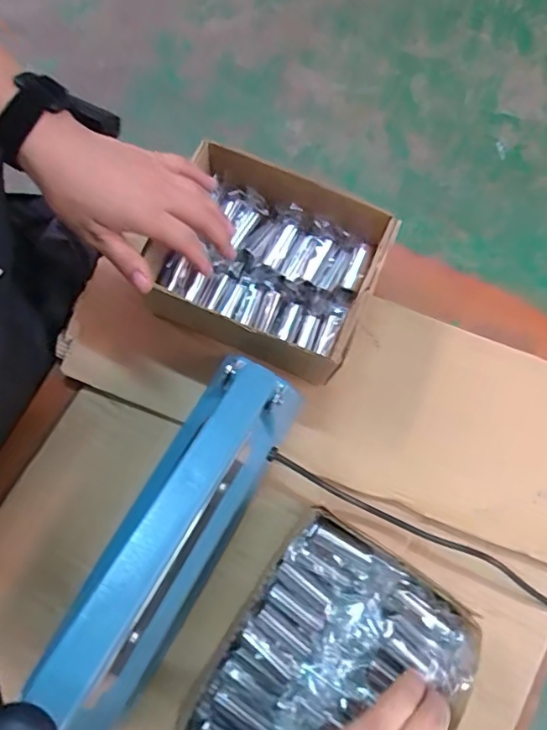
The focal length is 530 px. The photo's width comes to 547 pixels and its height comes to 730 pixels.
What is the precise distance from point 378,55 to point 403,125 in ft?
0.61

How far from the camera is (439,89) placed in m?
1.25

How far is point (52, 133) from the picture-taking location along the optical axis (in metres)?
0.37

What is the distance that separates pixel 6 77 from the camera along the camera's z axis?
1.192 ft

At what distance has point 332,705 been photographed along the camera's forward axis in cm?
39.7

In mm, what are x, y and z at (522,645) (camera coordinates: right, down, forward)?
(214, 241, 460)

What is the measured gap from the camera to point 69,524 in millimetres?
471

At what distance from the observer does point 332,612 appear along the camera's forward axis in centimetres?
41.4

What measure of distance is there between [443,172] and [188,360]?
0.98 m

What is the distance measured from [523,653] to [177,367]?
0.39 m

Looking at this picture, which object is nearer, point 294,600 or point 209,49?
point 294,600

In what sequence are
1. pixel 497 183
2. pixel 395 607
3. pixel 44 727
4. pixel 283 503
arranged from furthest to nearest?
1. pixel 497 183
2. pixel 283 503
3. pixel 395 607
4. pixel 44 727

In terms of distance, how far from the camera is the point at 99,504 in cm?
47.8

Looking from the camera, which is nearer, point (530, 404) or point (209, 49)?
point (530, 404)

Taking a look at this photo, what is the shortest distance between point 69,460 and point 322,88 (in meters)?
1.11

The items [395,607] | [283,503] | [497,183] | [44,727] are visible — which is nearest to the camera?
[44,727]

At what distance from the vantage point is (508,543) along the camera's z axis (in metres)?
0.47

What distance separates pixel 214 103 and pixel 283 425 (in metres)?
1.13

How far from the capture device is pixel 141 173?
0.39 meters

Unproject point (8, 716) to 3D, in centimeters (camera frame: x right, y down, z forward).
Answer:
(-12.2, 16.2, 24.7)

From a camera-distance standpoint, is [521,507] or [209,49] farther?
[209,49]

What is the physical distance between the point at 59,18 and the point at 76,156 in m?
1.26

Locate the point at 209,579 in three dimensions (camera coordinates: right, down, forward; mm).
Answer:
(-56, 188, 470)
